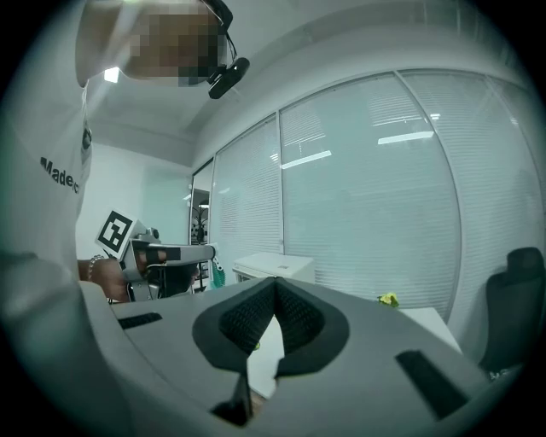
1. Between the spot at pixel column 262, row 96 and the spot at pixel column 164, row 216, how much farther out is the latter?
61 centimeters
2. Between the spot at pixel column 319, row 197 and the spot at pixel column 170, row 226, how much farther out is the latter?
109 centimeters
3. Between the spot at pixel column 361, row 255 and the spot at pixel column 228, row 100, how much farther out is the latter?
108 centimeters
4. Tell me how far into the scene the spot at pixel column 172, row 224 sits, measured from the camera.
189 centimeters
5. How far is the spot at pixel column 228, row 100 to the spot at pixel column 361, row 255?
270 centimeters
